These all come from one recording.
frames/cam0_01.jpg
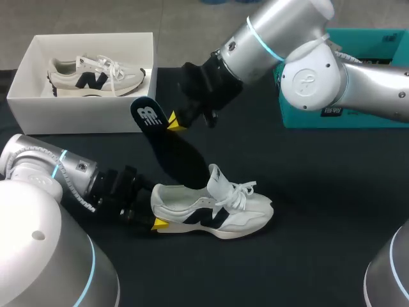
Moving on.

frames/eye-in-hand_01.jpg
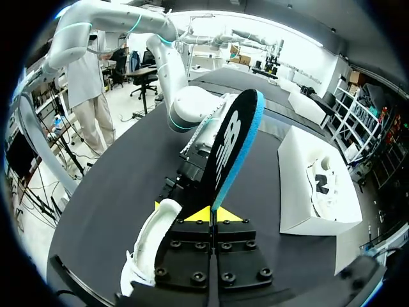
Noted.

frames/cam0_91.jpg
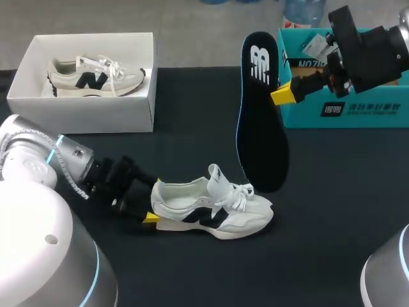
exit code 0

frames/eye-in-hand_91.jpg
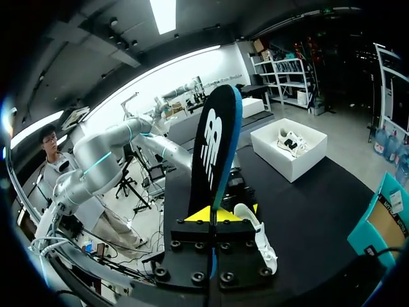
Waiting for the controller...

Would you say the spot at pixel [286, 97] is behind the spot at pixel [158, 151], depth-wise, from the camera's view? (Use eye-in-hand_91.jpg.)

yep

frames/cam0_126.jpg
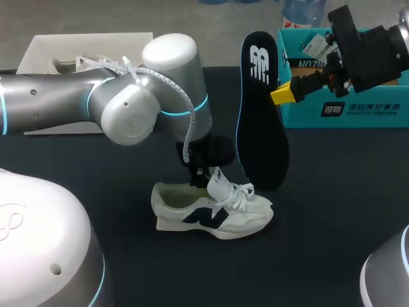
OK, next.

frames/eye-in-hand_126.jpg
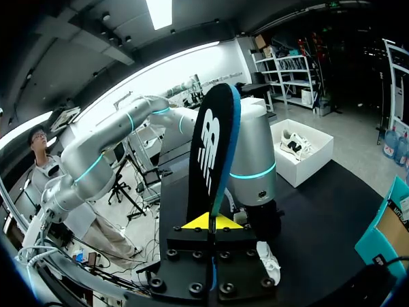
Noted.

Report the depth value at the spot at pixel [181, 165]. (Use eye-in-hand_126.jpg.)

51.0 inches or so.

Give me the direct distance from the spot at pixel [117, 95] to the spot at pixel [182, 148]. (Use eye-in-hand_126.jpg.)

I'd say 162.4 inches.

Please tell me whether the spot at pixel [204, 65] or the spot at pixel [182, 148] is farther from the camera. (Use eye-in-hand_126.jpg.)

the spot at pixel [204, 65]

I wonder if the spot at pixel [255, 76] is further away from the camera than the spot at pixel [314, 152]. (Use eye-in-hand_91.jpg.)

yep

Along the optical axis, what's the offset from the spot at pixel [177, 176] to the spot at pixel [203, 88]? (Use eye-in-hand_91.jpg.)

Roughly 20.2 inches.

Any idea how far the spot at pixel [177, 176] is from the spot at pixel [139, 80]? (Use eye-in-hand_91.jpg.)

They're about 172.6 inches apart.

